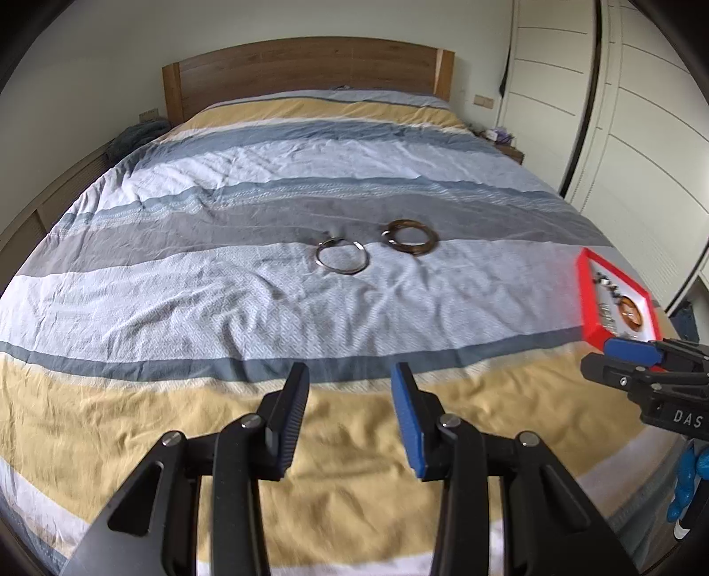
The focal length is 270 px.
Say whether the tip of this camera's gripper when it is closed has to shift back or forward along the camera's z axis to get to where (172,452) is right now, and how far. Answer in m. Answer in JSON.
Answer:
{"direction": "back", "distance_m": 0.073}

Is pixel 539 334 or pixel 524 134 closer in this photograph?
pixel 539 334

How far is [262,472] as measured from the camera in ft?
0.20

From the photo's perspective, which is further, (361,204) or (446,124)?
(446,124)

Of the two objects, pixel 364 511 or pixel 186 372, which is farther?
pixel 186 372

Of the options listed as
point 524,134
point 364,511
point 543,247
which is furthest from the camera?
point 524,134

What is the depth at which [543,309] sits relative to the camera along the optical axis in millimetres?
301

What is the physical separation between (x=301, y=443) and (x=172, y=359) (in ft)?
0.53

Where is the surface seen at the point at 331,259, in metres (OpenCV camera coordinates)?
(-0.025, -0.050, 0.349)

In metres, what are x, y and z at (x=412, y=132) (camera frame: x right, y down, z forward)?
(0.246, -0.664, 0.924)

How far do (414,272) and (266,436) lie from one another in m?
0.30

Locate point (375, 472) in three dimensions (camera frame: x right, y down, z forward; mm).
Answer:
(19, 131, 175)

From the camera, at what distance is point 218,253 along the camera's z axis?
34.3 cm

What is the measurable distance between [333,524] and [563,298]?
40.7 cm

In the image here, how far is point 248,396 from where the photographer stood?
214mm

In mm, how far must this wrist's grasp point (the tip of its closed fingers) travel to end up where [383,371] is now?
121

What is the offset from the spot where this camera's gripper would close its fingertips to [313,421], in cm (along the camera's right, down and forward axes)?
(-3.0, 6.4, 7.2)

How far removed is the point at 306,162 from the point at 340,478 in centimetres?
64.9

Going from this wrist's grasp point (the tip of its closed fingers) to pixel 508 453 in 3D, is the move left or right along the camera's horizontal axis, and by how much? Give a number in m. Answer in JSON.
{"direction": "right", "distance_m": 0.045}

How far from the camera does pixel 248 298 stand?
29.0 centimetres

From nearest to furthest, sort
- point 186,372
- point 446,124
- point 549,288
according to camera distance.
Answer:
point 186,372 < point 549,288 < point 446,124

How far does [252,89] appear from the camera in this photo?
119.5cm

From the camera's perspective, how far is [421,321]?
0.29 metres

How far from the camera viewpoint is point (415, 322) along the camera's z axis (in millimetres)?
286

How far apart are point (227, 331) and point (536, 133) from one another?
6.437ft

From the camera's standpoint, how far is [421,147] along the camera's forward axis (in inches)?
29.92

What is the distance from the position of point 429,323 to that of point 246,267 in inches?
9.05
